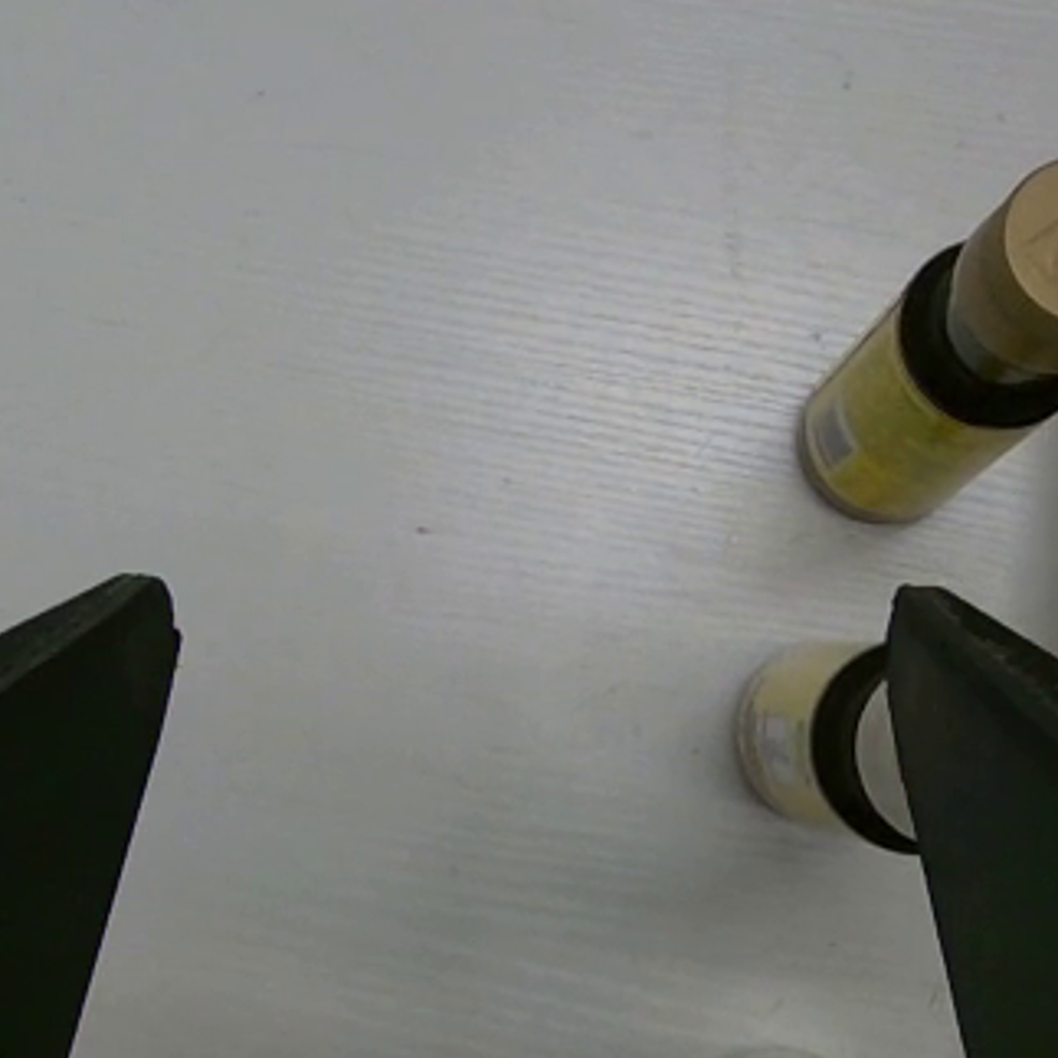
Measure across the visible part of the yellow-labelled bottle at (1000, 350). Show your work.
Real size ≈ 3.4 cm
Endpoints: (921, 271), (1057, 407)
Apparent size = √((1057 − 921)² + (407 − 271)²) = 192 px
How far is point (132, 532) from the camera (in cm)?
33.9
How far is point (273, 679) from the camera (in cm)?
33.1
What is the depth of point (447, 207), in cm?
35.4
